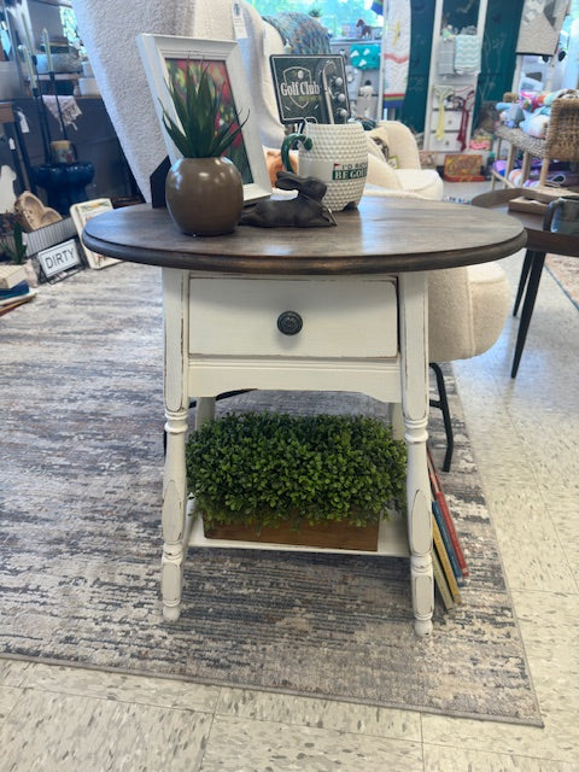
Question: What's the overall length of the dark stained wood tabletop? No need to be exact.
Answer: I'd guess 24 inches.

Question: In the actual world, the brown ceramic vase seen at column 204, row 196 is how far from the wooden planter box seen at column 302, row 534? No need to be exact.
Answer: 23 inches or so.

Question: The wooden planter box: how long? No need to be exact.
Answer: 11 inches end to end.

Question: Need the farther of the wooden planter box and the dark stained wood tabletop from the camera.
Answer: The wooden planter box is further.

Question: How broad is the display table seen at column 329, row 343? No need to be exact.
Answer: The display table seen at column 329, row 343: about 25 inches.

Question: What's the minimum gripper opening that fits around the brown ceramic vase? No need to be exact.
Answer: I'd say 4 inches.

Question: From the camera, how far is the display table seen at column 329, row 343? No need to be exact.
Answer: The camera is 46 inches from the display table seen at column 329, row 343.

